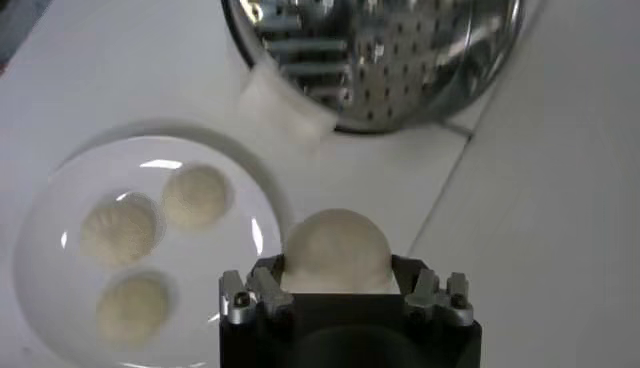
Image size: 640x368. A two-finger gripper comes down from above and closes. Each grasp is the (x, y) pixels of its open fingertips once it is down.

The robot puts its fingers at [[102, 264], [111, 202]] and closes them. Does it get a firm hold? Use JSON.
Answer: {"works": true}

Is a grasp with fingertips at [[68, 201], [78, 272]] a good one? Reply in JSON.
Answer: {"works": false, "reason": "slips"}

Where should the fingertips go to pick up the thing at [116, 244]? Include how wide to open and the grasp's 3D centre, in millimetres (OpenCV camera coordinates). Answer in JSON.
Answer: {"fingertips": [[83, 214], [147, 256]], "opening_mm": 90, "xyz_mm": [-262, 64, 410]}

